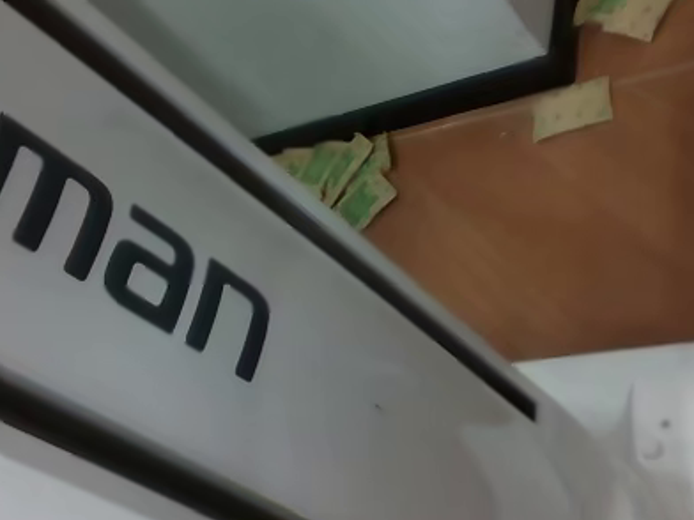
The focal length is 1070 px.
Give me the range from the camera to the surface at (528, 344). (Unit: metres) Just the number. 1.2
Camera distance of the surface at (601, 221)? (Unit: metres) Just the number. 1.3
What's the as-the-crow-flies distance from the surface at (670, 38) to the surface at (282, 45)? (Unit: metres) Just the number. 0.5
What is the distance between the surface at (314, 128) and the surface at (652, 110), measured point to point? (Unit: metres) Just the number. 0.5
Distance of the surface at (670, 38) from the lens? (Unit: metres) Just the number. 1.3
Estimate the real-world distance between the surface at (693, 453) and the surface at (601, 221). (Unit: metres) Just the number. 0.4
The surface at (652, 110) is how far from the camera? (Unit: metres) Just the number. 1.3
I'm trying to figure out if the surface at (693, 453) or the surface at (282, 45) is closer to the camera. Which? surface at (693, 453)
